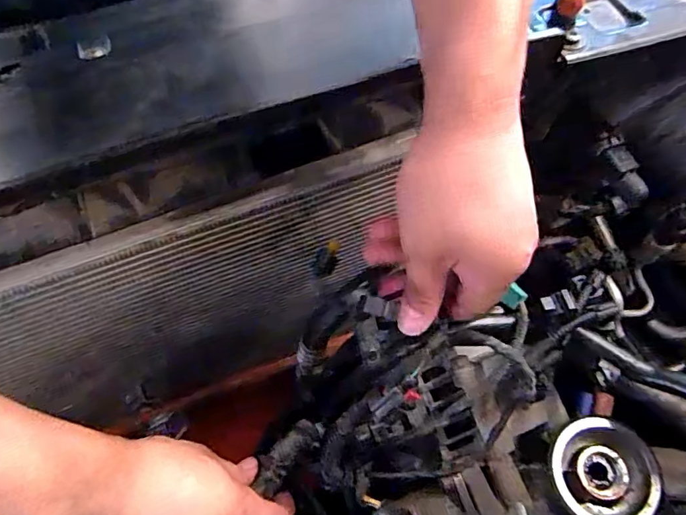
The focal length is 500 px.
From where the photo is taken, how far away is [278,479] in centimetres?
41.4

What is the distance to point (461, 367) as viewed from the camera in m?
0.381

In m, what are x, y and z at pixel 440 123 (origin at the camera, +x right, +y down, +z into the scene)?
(0.053, -0.074, 0.278)

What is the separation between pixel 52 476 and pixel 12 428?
0.115 feet

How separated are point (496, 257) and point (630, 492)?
219mm

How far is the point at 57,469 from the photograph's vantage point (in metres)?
0.277

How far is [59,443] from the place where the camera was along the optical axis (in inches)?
11.23

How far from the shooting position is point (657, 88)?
41.9cm

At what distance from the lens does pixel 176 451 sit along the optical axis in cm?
34.1

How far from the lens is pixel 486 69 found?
25.7 cm

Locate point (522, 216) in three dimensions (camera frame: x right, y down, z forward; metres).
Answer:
(0.102, -0.023, 0.289)

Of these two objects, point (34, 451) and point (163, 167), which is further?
point (163, 167)

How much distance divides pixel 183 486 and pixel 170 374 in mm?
306

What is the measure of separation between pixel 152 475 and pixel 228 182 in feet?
0.699

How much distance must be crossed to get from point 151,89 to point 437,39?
20.0 centimetres

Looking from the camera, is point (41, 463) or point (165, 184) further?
point (165, 184)

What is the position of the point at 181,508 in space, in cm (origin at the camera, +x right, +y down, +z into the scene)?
(-10.3, 15.9, 31.5)

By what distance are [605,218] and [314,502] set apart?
390mm

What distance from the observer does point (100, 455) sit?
30.2 cm

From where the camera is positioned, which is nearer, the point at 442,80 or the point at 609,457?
the point at 442,80

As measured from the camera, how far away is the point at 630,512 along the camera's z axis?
0.353m

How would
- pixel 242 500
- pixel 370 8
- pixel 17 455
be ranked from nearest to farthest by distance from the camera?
1. pixel 17 455
2. pixel 242 500
3. pixel 370 8

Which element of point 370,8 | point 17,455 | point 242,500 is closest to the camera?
point 17,455
